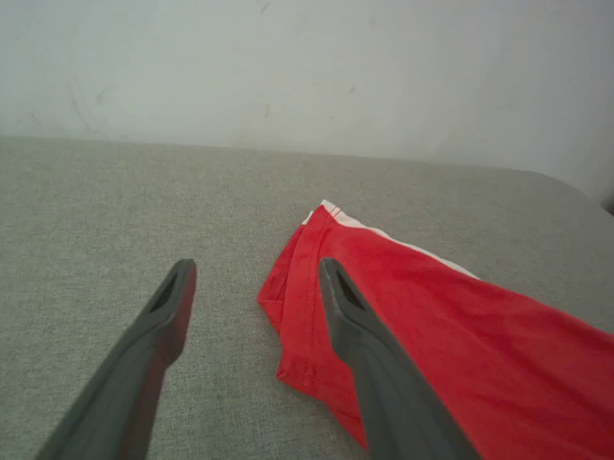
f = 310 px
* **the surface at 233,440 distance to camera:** 14.8 cm
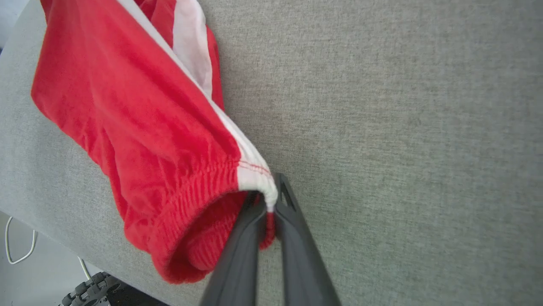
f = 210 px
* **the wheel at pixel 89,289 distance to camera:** 41.1 cm
